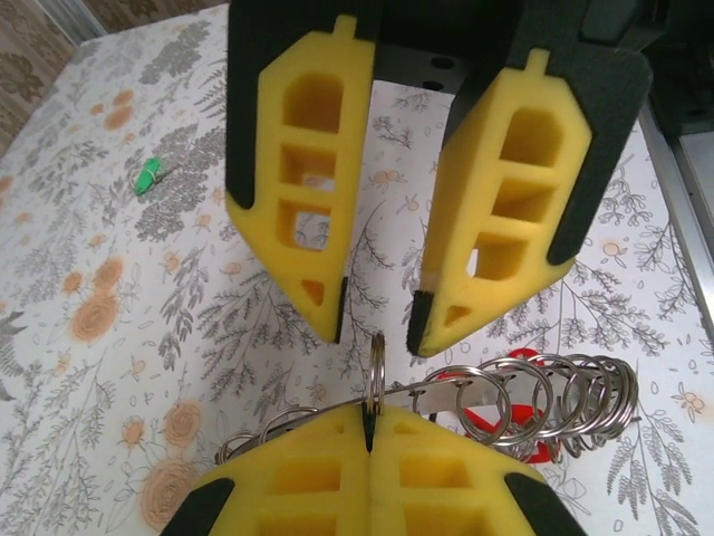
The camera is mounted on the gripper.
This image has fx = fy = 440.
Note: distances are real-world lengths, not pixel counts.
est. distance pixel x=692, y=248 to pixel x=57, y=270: 50.8 centimeters.
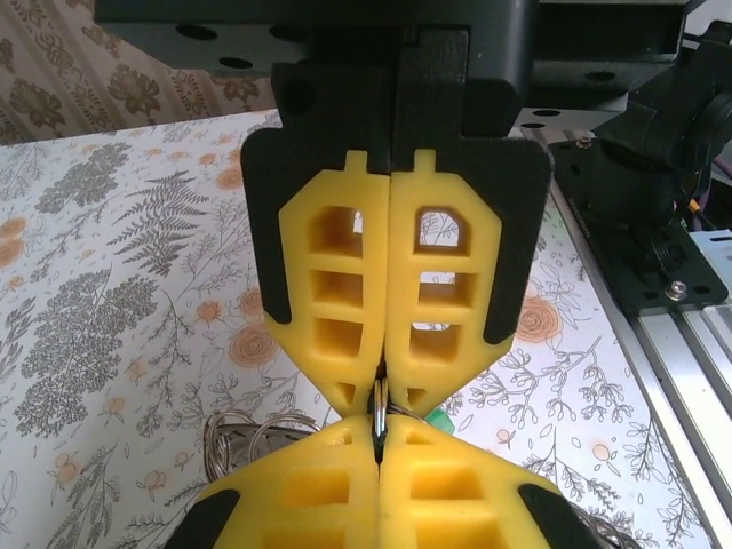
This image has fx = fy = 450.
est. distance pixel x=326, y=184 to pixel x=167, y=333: 31.7 centimeters.
